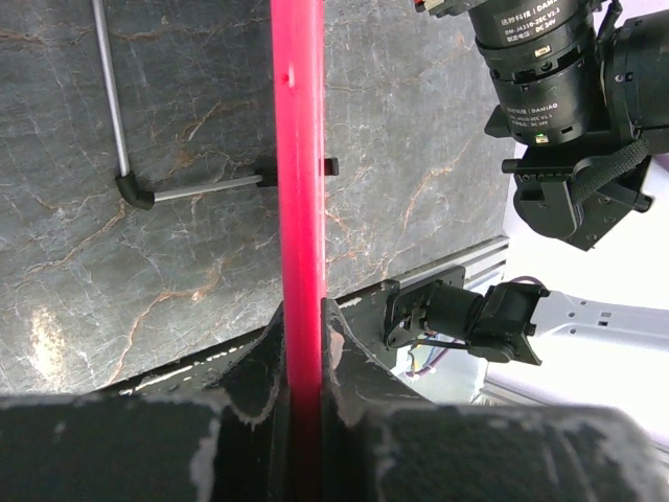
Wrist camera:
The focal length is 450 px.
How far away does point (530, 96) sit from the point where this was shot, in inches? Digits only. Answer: 10.3
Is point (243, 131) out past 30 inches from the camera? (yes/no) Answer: no
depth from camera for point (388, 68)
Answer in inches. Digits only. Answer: 16.7
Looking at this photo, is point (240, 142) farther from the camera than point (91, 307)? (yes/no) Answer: yes
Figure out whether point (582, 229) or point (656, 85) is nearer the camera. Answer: point (656, 85)
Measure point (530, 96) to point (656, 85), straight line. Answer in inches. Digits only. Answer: 2.3
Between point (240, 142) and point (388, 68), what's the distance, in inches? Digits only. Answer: 7.5
